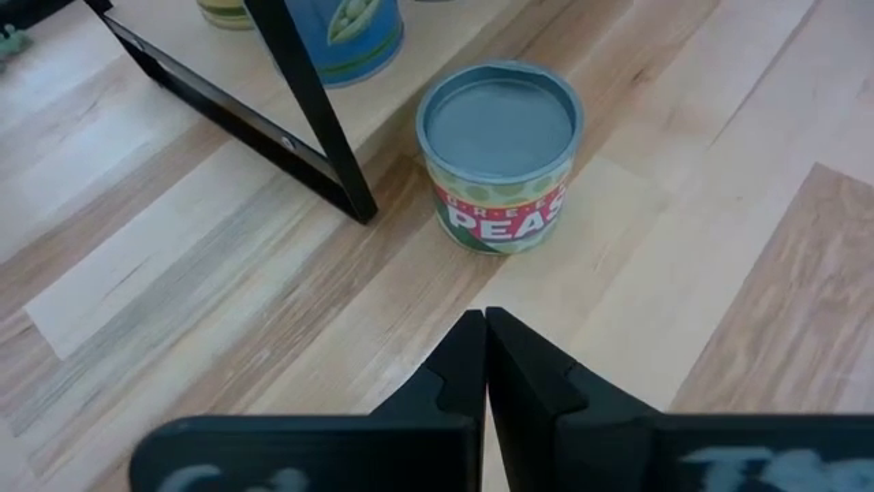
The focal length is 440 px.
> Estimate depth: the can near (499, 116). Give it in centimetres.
Looks like 17.9 cm.
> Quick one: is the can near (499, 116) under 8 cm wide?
yes
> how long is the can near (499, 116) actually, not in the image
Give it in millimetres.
Roughly 81 mm.
